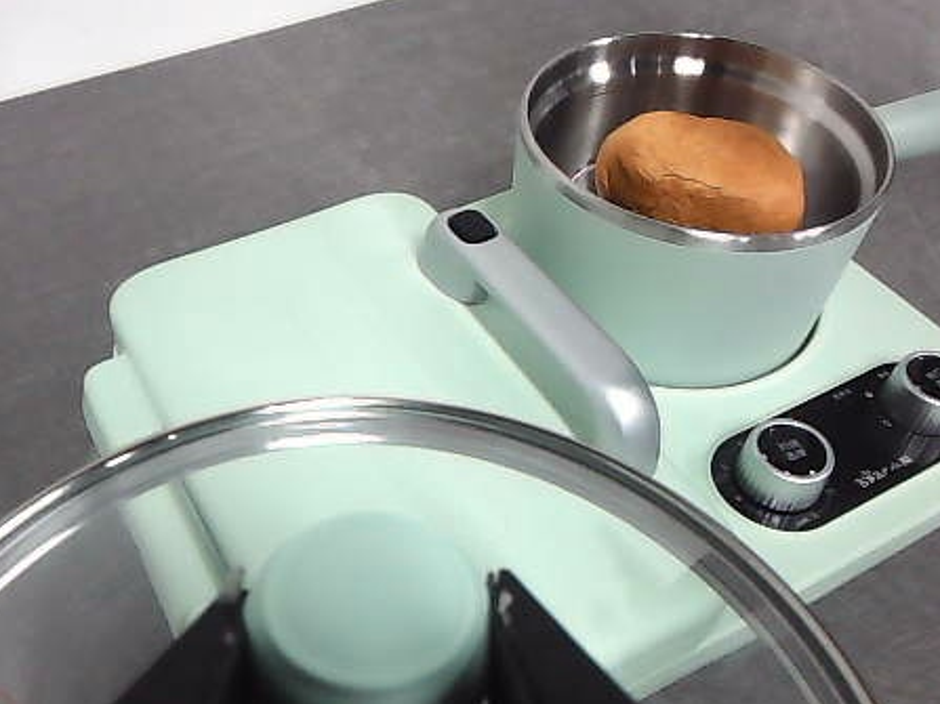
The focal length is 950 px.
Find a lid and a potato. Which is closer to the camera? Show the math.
Lid: at (80, 694), depth ≈ 16.8 cm
Potato: at (699, 173), depth ≈ 40.6 cm
Comparison: 16.8 < 40.6
Answer: lid
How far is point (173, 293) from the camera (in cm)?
42.4
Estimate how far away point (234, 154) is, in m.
0.640
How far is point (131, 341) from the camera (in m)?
0.409
